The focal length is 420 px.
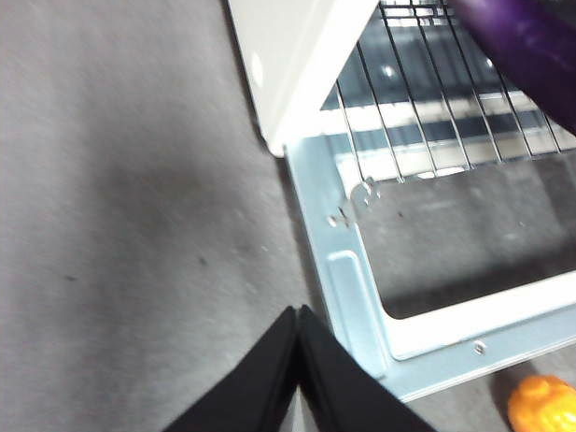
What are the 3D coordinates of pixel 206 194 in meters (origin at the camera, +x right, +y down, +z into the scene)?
(-0.055, -0.015, 0.288)

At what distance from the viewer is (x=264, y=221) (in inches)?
11.49

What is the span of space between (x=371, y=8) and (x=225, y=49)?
187mm

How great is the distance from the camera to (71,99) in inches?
11.31

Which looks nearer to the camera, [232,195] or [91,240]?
[91,240]

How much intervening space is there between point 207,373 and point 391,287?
0.14 m

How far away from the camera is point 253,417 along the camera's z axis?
0.237ft

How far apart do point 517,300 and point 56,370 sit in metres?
0.28

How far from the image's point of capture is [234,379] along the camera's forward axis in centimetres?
8.4

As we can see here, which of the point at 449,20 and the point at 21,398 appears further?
the point at 449,20

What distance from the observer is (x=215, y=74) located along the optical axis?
320 mm

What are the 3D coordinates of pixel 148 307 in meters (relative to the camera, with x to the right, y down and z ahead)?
(-0.083, 0.055, 0.257)

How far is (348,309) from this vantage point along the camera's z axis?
240 mm

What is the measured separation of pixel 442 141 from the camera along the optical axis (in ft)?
1.03

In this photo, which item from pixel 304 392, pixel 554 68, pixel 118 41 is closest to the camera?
pixel 304 392

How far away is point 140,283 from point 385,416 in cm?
21.9

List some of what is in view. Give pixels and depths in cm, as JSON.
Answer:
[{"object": "oven door", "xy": [366, 308], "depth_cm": 24.3}, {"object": "eggplant", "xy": [539, 46], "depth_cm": 25.6}, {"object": "table", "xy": [114, 223], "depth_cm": 26.8}]

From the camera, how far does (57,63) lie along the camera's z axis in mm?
293
